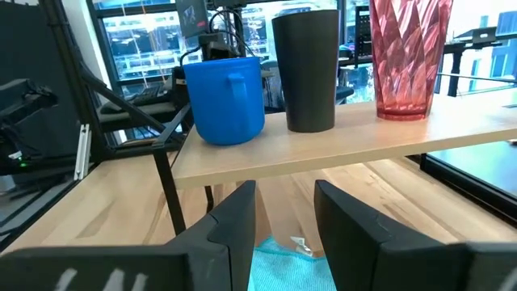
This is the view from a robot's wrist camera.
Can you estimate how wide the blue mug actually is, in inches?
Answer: Around 3.1 in.
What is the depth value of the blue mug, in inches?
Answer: Around 10.4 in.
